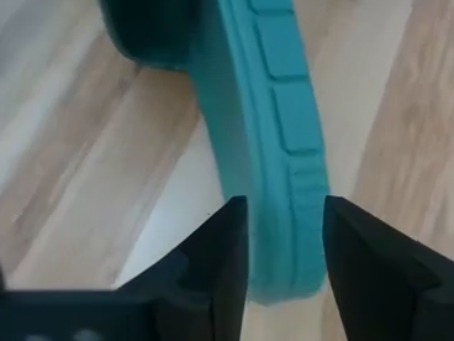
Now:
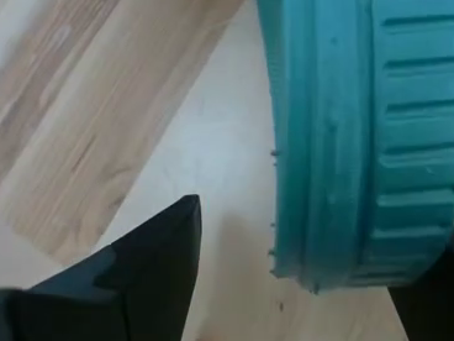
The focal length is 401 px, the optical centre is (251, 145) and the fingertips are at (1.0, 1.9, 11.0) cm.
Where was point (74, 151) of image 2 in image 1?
[79, 237]
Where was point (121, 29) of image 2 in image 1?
[109, 147]
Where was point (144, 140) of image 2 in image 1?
[133, 228]
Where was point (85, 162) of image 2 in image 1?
[89, 245]
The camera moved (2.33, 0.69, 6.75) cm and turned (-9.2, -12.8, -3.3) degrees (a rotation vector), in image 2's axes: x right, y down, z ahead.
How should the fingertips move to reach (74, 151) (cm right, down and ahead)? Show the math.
In image 1: (79, 237)
Lens distortion: small
With the camera's turn undone = (79, 237) rotated by (9.2, 12.8, 3.3) degrees = (177, 160)
Parallax in x = 177 - 74 = 103 px
Pixels from centre = 177 - 251 = -74 px
Depth = (focal length * move right - pixels from centre * move ahead) / parallax = (401 * 2.33 - (-74) * 6.75) / 103 = (934.33 - (-499.5)) / 103 = 1433.83 / 103 = 13.9 cm
Right of the camera = (x - centre x) * depth / focal length = (74 - 251) * 13.9 / 401 = -6.1 cm
Down from the camera = (y - centre y) * depth / focal length = (151 - 145) * 13.9 / 401 = 0.2 cm
From the fingertips = (right, down, depth) - fingertips = (-6.1, 0.2, 13.9) - (1.0, 1.9, 11.0) = (-7.1, -1.7, 2.9) cm
If I closed now, would that point be between the fingertips? no
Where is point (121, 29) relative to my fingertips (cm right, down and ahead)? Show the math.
In image 1: (109, 147)
Lens distortion: small
With the camera's turn undone = (109, 147) rotated by (9.2, 12.8, 3.3) degrees = (205, 78)
Parallax in x = 205 - 121 = 84 px
Pixels from centre = 205 - 251 = -46 px
Depth = (focal length * move right - pixels from centre * move ahead) / parallax = (401 * 2.33 - (-46) * 6.75) / 84 = (934.33 - (-310.5)) / 84 = 1244.83 / 84 = 14.8 cm
Right of the camera = (x - centre x) * depth / focal length = (121 - 251) * 14.8 / 401 = -4.8 cm
Down from the camera = (y - centre y) * depth / focal length = (29 - 145) * 14.8 / 401 = -4.3 cm
From the fingertips = (right, down, depth) - fingertips = (-4.8, -4.3, 14.8) - (1.0, 1.9, 11.0) = (-5.8, -6.2, 3.8) cm
If I closed now, would that point be between the fingertips? no
